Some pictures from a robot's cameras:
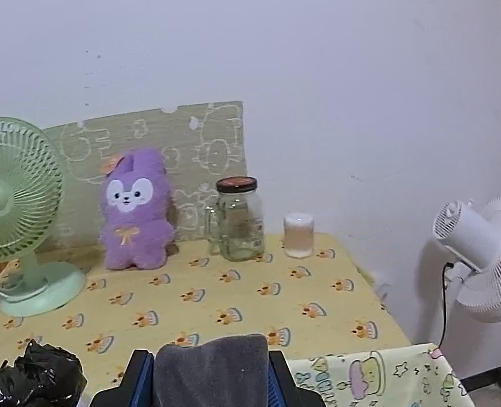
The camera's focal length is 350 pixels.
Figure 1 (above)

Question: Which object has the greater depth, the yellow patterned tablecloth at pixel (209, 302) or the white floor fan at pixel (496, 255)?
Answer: the white floor fan

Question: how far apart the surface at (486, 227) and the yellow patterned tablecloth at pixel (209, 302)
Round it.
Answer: about 58 centimetres

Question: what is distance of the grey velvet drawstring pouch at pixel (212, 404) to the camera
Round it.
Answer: about 9 centimetres

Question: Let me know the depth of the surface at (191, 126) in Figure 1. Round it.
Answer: about 68 centimetres

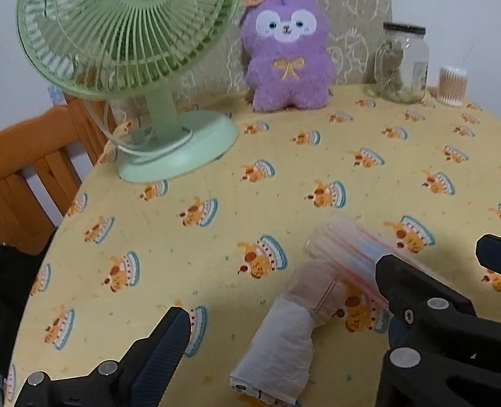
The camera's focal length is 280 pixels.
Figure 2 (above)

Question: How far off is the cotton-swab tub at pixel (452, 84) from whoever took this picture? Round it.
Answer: about 38 centimetres

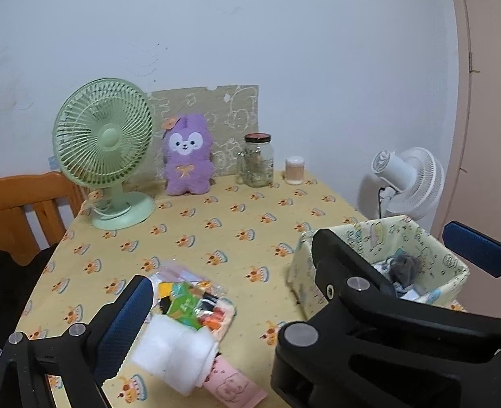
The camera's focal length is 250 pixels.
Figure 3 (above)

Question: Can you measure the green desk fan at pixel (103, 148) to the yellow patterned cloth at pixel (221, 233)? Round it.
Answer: about 28 centimetres

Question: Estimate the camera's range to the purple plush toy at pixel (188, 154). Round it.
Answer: about 63 centimetres

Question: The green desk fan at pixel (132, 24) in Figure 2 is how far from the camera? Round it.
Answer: about 18 centimetres

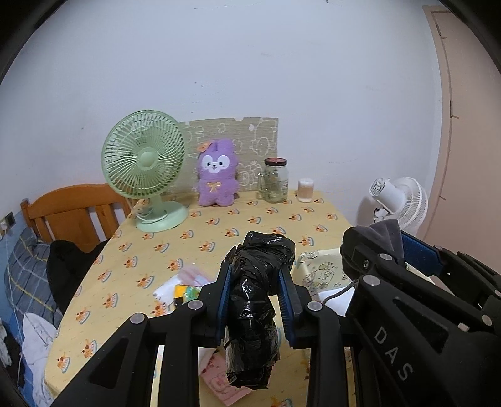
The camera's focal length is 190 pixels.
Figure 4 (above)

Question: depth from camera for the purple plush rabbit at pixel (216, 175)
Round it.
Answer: about 59 centimetres

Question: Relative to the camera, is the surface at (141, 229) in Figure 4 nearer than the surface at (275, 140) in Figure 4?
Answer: yes

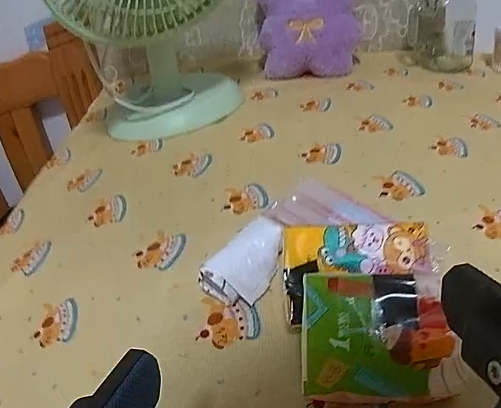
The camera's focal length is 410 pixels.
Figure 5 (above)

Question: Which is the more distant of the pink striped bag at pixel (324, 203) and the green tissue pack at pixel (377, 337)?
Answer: the pink striped bag

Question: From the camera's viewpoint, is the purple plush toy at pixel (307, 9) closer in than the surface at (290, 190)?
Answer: no

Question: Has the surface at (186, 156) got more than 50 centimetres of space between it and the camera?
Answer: no

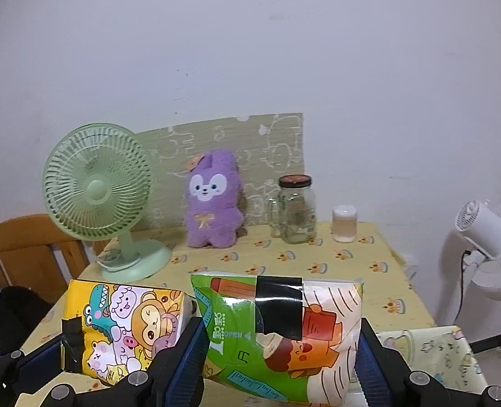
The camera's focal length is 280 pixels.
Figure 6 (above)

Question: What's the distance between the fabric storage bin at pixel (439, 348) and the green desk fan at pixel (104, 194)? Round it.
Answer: about 52 centimetres

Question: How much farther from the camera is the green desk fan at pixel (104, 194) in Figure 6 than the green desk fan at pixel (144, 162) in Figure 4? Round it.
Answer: 7 centimetres

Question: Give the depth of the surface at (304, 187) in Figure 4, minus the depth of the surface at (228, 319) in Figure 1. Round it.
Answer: 17 centimetres

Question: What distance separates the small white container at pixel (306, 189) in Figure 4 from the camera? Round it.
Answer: about 64 centimetres

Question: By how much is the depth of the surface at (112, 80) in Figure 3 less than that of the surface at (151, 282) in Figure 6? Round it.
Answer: 16 centimetres

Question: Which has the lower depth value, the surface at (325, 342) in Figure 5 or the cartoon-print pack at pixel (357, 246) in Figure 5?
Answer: the surface at (325, 342) in Figure 5

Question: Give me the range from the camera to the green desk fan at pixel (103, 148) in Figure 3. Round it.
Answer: about 39 centimetres

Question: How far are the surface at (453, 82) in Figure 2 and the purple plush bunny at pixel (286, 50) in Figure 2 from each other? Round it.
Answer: about 30 centimetres

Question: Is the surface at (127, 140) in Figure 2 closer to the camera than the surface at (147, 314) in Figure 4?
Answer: no

